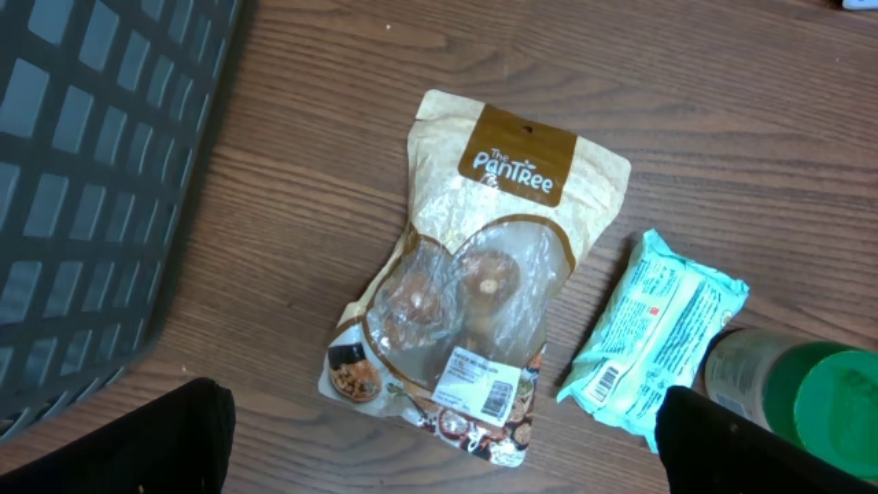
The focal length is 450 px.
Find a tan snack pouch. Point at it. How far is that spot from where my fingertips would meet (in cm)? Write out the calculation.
Where the fingertips would meet: at (436, 405), depth ≈ 9.5 cm
Tan snack pouch: at (516, 190), depth ≈ 28.6 cm
Ahead = object depth − fingertip depth = 28.6 − 9.5 = 19.1 cm
Right of the fingertips ≈ 4.9 cm
Down from the fingertips ≈ -7.1 cm
Straight-line distance = √(ahead² + right² + down²) = √(19.1² + 4.9² + (-7.1)²) = 21.0 cm
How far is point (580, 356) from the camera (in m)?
0.300
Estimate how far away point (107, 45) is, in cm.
18.4
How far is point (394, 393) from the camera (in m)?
0.285
